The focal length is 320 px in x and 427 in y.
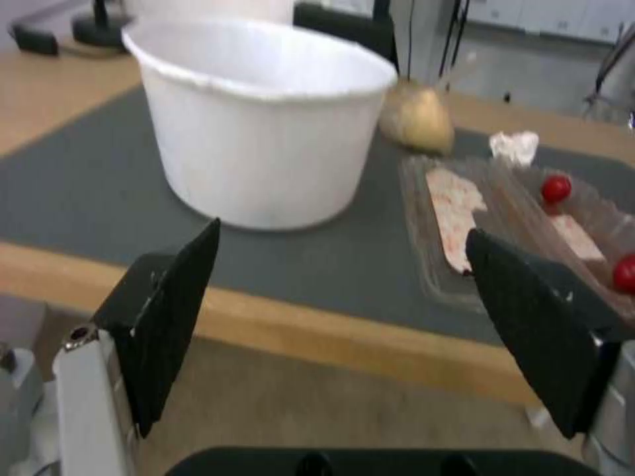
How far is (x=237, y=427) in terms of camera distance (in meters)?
1.007

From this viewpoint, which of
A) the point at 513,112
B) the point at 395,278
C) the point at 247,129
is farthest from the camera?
the point at 513,112

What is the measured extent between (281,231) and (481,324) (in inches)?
6.20

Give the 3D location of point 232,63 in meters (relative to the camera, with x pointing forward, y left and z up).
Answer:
(0.352, 0.092, 0.146)

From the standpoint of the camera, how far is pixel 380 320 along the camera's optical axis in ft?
0.703

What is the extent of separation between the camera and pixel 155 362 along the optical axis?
8.3 centimetres

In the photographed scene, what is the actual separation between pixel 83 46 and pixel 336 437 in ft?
3.196

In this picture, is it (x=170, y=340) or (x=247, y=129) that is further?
(x=247, y=129)

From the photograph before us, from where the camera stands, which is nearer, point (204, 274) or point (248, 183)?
point (204, 274)

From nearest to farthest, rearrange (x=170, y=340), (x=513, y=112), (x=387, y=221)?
(x=170, y=340) < (x=387, y=221) < (x=513, y=112)

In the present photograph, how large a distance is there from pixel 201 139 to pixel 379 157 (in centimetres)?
26.0

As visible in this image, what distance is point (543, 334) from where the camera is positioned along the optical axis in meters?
0.087

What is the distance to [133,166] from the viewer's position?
275mm

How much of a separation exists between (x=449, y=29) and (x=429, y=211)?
274.3cm

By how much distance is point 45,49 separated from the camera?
42.0 centimetres

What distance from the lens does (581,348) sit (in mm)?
76

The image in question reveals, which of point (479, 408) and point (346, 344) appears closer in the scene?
point (346, 344)

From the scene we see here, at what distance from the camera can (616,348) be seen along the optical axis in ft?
0.233

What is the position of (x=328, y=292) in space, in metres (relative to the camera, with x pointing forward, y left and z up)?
(0.226, -0.008, -0.027)

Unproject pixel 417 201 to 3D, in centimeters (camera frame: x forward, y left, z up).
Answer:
(33.8, -10.6, 3.1)

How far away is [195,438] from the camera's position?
0.967m

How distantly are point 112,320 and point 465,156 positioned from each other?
47.6cm

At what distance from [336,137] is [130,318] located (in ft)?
0.554
